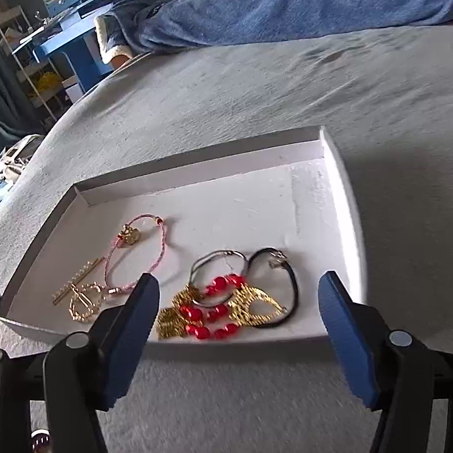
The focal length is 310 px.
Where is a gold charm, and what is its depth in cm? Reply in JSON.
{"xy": [240, 312], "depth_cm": 18.7}
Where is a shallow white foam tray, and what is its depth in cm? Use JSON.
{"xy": [280, 189], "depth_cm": 26.6}
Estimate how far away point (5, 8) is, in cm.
142.0
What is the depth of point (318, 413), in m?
0.13
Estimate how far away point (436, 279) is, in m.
0.16
